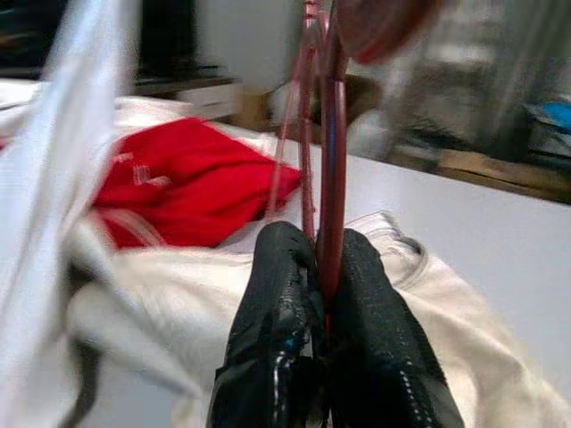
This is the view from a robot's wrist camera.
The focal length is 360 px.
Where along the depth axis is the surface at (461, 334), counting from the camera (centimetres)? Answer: 23.2 centimetres
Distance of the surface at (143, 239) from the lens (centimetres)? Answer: 33.5 centimetres
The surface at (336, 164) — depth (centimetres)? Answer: 7.2 centimetres
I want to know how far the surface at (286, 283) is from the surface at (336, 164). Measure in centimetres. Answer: 2.5 centimetres
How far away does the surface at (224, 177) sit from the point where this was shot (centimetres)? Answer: 45.1 centimetres
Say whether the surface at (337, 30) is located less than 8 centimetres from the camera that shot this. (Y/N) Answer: Y
